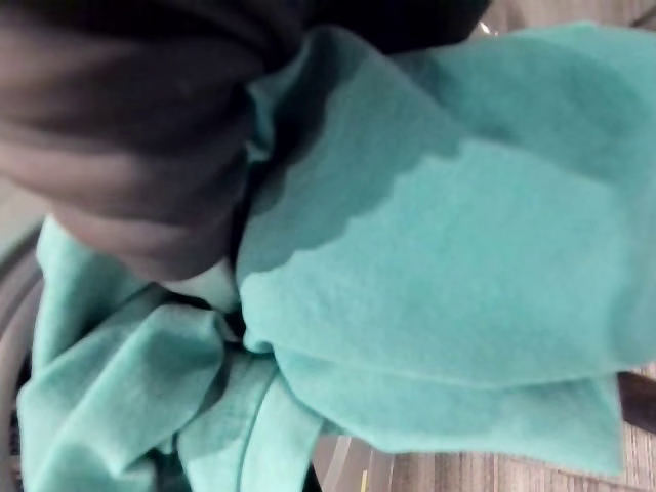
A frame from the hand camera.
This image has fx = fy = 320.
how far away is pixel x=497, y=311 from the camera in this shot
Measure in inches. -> 3.0
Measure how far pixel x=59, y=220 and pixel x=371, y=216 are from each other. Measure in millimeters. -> 70
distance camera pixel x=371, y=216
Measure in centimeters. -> 7.6
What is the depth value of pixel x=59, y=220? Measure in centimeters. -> 7.1
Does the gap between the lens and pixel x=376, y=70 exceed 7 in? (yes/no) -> No.
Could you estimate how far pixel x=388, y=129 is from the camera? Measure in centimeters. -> 7.4
